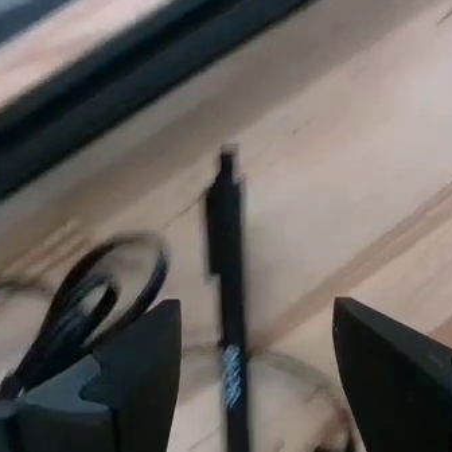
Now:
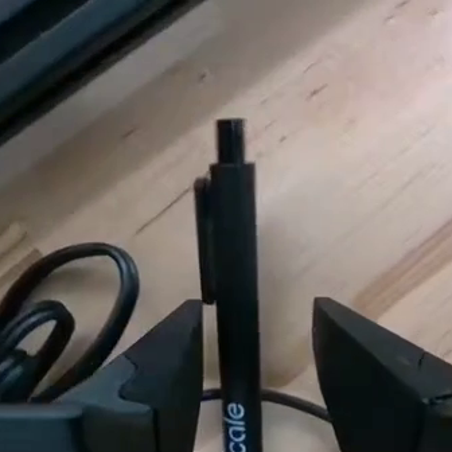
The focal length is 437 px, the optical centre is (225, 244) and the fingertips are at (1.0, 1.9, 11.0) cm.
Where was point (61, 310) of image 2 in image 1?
[110, 281]
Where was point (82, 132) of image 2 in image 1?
[129, 152]
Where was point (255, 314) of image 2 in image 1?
[241, 292]
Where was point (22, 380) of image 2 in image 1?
[77, 332]
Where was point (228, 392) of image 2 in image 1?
[224, 346]
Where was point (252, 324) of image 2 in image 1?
[238, 300]
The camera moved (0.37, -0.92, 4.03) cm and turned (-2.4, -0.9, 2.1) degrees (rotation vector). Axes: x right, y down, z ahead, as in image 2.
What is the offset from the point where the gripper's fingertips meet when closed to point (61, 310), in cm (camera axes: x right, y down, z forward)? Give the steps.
In image 1: (110, 281)
Lens distortion: small
Without the rotation = (110, 281) rotated by (2.4, 0.9, -2.1) degrees = (119, 267)
Disparity in x = 119 - 61 = 58 px
Pixels from centre = 119 - 225 = -106 px
Depth = (focal length * move right - pixels from centre * move ahead) / disparity = (437 * 0.37 - (-106) * 4.03) / 58 = (161.69 - (-427.18)) / 58 = 588.87 / 58 = 10.2 cm
Right of the camera = (x - centre x) * depth / focal length = (61 - 225) * 10.2 / 437 = -3.8 cm
Down from the camera = (y - centre y) * depth / focal length = (310 - 244) * 10.2 / 437 = 1.5 cm
From the fingertips = (right, down, depth) - fingertips = (-3.8, 1.5, 10.2) - (1.0, 1.9, 11.0) = (-4.8, -0.4, -0.8) cm
Would the fingertips close on that exact spot? maybe
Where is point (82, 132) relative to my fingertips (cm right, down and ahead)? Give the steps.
In image 1: (129, 152)
Lens distortion: small
Without the rotation = (129, 152) rotated by (2.4, 0.9, -2.1) degrees = (132, 137)
Disparity in x = 132 - 82 = 50 px
Pixels from centre = 132 - 225 = -93 px
Depth = (focal length * move right - pixels from centre * move ahead) / disparity = (437 * 0.37 - (-93) * 4.03) / 50 = (161.69 - (-374.79)) / 50 = 536.48 / 50 = 10.7 cm
Right of the camera = (x - centre x) * depth / focal length = (82 - 225) * 10.7 / 437 = -3.5 cm
Down from the camera = (y - centre y) * depth / focal length = (132 - 244) * 10.7 / 437 = -2.7 cm
From the fingertips = (right, down, depth) - fingertips = (-3.5, -2.7, 10.7) - (1.0, 1.9, 11.0) = (-4.5, -4.6, -0.3) cm
Would the fingertips close on that exact spot? no
